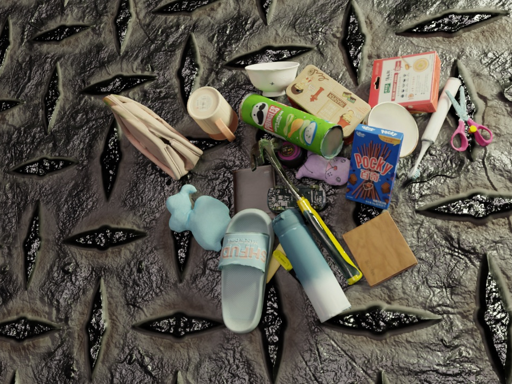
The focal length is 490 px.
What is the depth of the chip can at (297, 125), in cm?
100.1
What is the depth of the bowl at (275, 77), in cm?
107.1
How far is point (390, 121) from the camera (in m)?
0.924
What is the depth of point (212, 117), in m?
1.028
